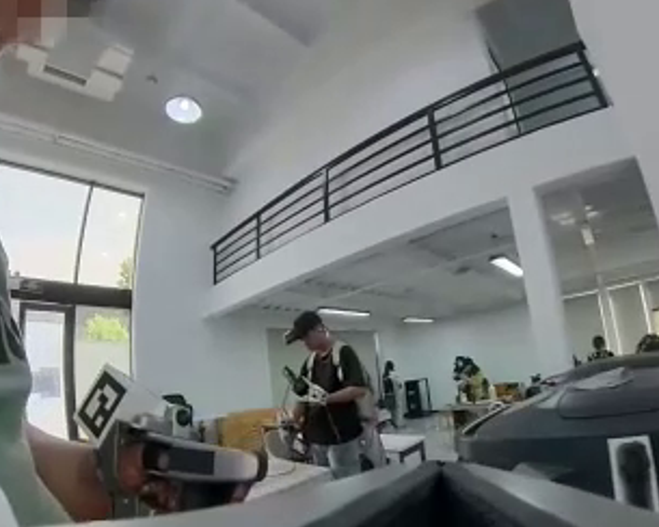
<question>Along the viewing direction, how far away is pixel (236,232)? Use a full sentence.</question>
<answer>The range from the camera to pixel (236,232) is 5.44 m.</answer>
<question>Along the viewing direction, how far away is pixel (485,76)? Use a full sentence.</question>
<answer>The range from the camera to pixel (485,76) is 2.82 m.</answer>
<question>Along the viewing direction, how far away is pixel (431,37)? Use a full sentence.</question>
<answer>The range from the camera to pixel (431,37) is 3.44 m.</answer>
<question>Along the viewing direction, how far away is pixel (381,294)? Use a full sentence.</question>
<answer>The range from the camera to pixel (381,294) is 5.40 m.</answer>
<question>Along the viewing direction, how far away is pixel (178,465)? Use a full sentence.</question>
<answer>The range from the camera to pixel (178,465) is 0.23 m.</answer>
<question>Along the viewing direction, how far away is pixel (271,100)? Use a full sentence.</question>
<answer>The range from the camera to pixel (271,100) is 5.17 m.</answer>
